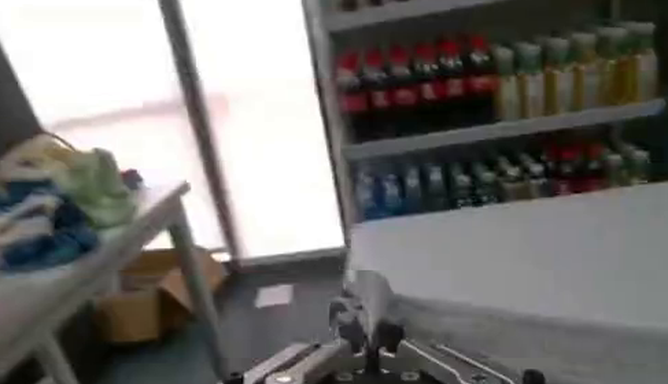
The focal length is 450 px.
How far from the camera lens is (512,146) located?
150.4 cm

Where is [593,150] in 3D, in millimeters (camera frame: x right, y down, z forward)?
(750, -120, 1300)

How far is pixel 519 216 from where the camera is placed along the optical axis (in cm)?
54.4

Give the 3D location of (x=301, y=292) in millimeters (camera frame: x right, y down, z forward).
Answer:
(-144, 447, 1979)

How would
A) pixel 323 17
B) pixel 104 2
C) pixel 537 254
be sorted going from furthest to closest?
pixel 104 2, pixel 323 17, pixel 537 254

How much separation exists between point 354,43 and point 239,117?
66.9 cm

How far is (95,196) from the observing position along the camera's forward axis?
83.0 cm

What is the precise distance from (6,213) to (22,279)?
0.581 feet

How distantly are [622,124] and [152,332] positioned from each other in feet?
6.066

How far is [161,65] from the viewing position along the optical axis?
1963 mm

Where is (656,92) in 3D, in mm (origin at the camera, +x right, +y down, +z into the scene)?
(879, -270, 1228)

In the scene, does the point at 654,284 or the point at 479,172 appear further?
the point at 479,172

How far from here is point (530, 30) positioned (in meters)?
1.528

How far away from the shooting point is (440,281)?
0.434 m

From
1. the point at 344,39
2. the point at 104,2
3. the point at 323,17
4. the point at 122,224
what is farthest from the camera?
the point at 104,2

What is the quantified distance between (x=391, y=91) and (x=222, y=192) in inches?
42.81

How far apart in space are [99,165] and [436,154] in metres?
1.038

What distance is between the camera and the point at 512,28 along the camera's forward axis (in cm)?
152.4

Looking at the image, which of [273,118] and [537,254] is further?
[273,118]

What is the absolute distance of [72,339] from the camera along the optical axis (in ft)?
5.253

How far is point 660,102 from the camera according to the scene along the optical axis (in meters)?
1.215

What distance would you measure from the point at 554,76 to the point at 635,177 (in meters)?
0.391

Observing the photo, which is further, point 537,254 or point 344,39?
point 344,39
